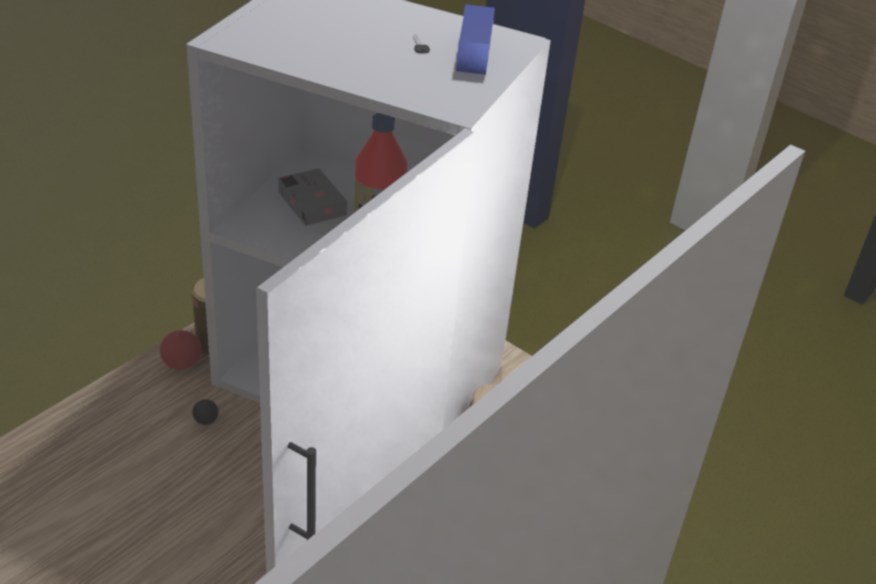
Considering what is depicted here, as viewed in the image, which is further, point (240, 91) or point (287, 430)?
point (240, 91)

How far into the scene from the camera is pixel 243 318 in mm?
1781

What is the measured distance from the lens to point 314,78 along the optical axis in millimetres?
1368

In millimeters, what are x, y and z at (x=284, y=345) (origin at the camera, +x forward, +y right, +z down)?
(1107, -153, 53)

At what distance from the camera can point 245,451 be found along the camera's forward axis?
168.1 centimetres

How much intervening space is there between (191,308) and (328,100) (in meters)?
1.655

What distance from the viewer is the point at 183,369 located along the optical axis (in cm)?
178.9

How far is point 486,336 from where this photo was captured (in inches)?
67.17

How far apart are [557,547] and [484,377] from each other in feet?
1.538

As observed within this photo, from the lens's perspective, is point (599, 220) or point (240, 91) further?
point (599, 220)

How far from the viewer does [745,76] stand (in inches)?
131.16

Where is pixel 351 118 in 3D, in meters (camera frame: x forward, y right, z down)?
(1.714, -0.133, -0.268)

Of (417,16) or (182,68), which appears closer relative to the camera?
(417,16)

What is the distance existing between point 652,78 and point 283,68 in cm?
343.4

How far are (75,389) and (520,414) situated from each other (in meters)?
2.169

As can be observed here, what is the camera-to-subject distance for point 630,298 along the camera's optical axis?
1.143 meters

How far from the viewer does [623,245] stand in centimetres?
364.7

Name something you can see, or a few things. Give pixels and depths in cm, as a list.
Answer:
- box (312, 196): 163.4 cm
